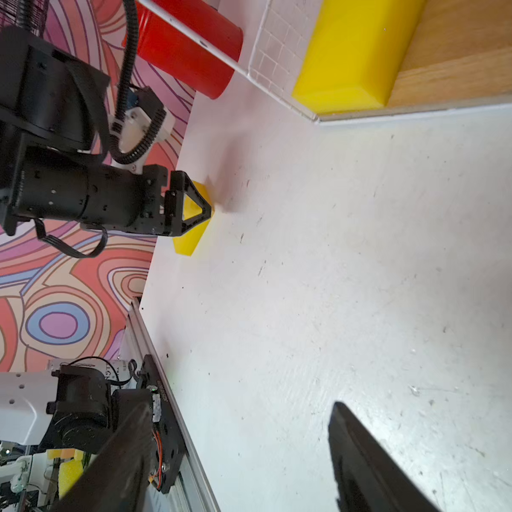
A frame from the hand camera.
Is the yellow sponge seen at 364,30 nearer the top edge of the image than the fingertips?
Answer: yes
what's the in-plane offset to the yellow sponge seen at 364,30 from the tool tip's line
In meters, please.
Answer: 0.084 m to the right, 0.125 m up
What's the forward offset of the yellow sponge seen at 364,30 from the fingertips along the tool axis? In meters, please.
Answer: around 0.160 m
